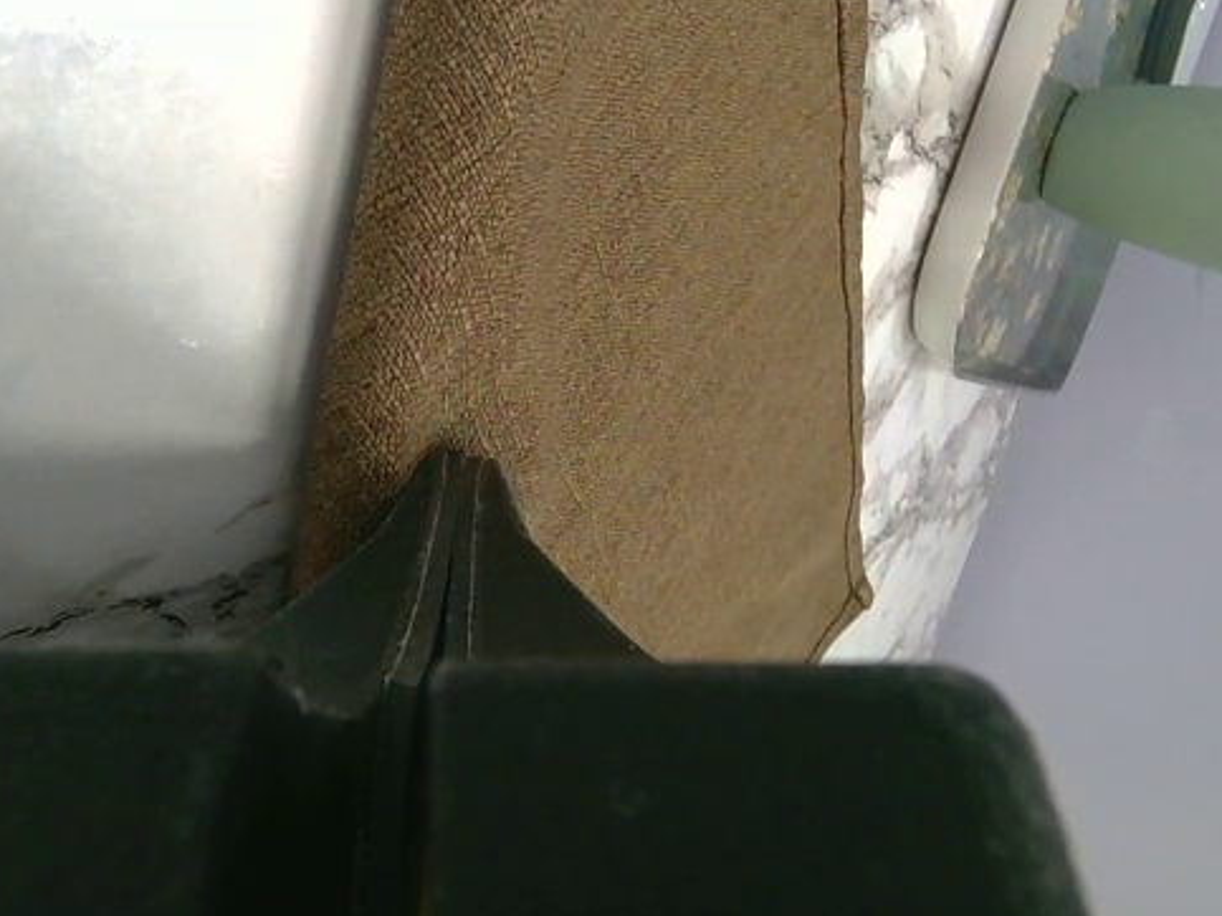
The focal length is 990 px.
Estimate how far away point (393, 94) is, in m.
0.12
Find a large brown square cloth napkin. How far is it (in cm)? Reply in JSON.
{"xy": [603, 289], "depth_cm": 17.0}
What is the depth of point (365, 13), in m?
0.11
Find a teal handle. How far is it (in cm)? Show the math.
Position in the image: (1192, 173)
Edges: (1172, 255), (1185, 86)
Size in pixels = sqrt((1185 - 1172)**2 + (255 - 86)**2) = 169 px
True size ~ 7.0 cm
Distance = focal length * true size / size in pixels = 990 * 7.0 / 169 = 41.0 cm
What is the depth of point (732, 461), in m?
0.24
